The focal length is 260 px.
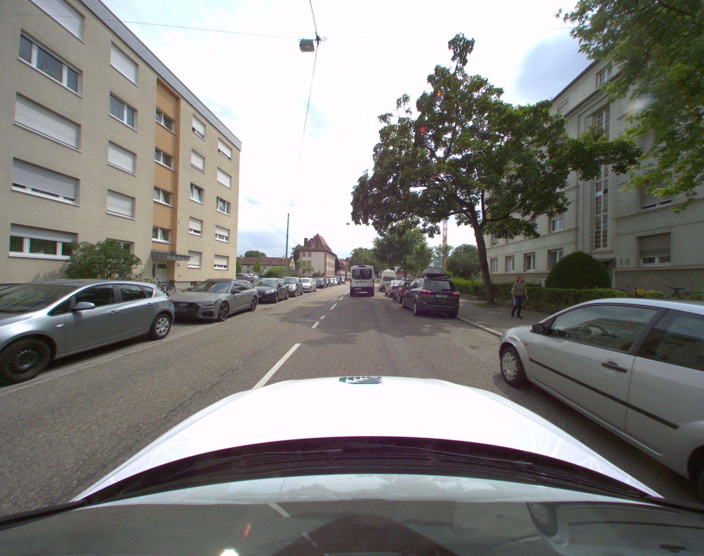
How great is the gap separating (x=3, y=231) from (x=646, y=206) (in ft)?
102

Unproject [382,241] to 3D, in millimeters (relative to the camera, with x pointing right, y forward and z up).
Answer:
(4144, 43259, 5636)

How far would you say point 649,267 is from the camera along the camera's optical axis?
1397 cm

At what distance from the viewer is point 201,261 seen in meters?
23.1

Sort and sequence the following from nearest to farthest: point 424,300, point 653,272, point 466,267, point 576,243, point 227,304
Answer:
point 227,304 → point 424,300 → point 653,272 → point 576,243 → point 466,267

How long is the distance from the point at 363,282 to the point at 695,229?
1743 cm

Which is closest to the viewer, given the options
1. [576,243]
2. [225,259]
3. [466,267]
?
[576,243]

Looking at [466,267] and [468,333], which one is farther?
[466,267]

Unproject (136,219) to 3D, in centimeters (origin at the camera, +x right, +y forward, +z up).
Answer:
(-1399, 1670, 356)

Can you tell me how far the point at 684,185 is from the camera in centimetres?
517

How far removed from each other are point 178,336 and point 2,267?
10.7m

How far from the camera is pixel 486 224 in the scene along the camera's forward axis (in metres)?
19.6

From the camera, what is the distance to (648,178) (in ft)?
17.7

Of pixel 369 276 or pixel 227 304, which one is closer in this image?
pixel 227 304

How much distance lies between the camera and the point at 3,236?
10.8 meters

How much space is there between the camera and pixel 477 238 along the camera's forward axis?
624 inches

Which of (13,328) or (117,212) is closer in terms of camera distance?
(13,328)

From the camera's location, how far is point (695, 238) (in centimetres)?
1213

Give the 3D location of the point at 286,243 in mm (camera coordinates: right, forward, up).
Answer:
(-9955, 37424, 4660)

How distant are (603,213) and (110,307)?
81.3 feet

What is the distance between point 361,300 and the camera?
17.5 metres

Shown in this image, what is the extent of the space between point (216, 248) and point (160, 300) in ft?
67.1

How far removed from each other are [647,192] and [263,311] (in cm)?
1288
